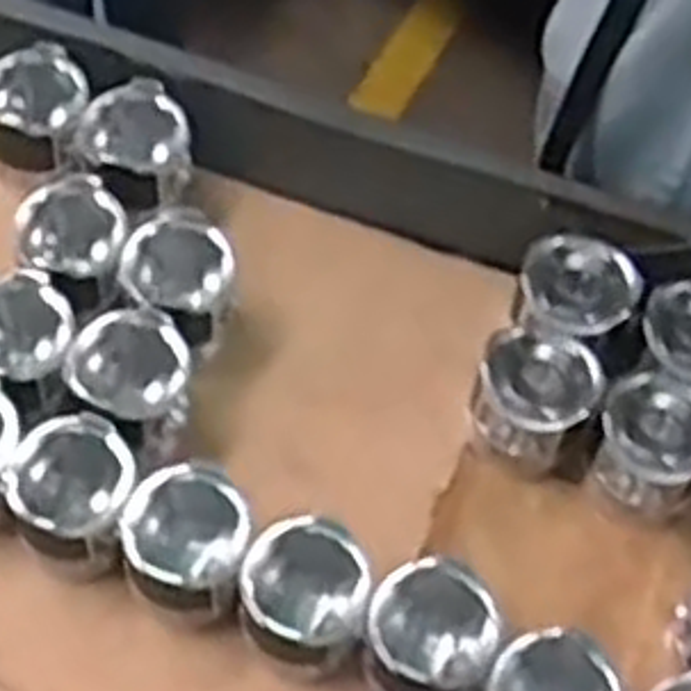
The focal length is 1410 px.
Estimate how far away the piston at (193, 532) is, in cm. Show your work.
Endpoints: (191, 461), (191, 623)
Physical span ≈ 10.7 cm
Span in the image = 623 − 461 = 162 px
Distance from the camera = focal length × physical span ÷ span in the image = 1410 × 10.7 ÷ 162 = 93.1 cm
